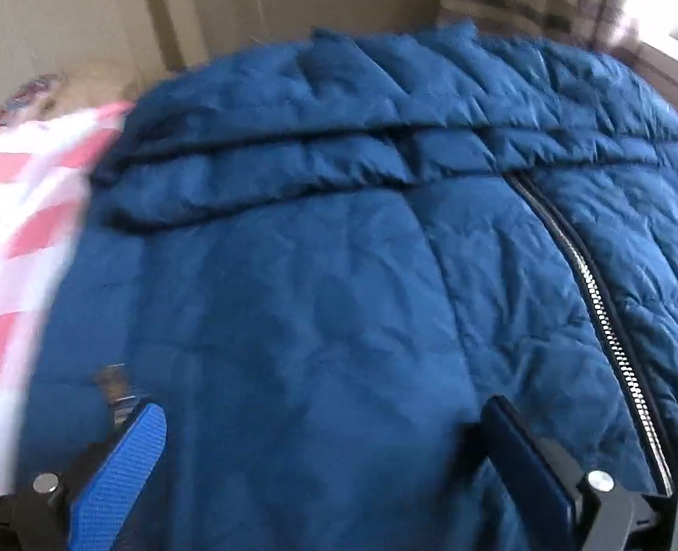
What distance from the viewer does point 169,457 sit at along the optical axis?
106 millimetres

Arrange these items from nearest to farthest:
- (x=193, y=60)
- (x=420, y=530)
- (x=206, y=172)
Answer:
(x=420, y=530) → (x=206, y=172) → (x=193, y=60)

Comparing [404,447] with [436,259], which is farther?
[436,259]

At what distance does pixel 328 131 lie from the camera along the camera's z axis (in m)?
0.187

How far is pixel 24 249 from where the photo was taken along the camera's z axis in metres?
0.215

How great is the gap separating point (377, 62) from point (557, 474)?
250 millimetres

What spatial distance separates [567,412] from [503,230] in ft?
0.275

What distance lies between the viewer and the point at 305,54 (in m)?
0.252

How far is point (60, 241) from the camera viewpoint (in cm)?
21.5

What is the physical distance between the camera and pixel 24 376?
145 mm

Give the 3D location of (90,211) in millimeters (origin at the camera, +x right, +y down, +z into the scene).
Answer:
(-150, -41, 193)

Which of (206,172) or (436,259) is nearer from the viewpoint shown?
(436,259)

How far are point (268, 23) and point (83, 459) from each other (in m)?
1.091

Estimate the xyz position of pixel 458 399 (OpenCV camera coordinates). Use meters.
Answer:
(0.037, 0.038, 0.109)

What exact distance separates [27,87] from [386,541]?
1.103 metres

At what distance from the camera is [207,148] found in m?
0.188

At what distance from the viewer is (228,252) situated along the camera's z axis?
16.1 centimetres

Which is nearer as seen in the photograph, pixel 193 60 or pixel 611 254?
pixel 611 254

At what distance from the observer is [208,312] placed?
141 mm

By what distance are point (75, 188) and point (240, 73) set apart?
17.4 centimetres

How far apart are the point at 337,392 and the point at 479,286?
0.219ft

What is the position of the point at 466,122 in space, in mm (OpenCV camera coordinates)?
(71, -85, 190)

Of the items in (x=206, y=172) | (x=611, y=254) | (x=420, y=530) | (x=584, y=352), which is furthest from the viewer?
(x=206, y=172)
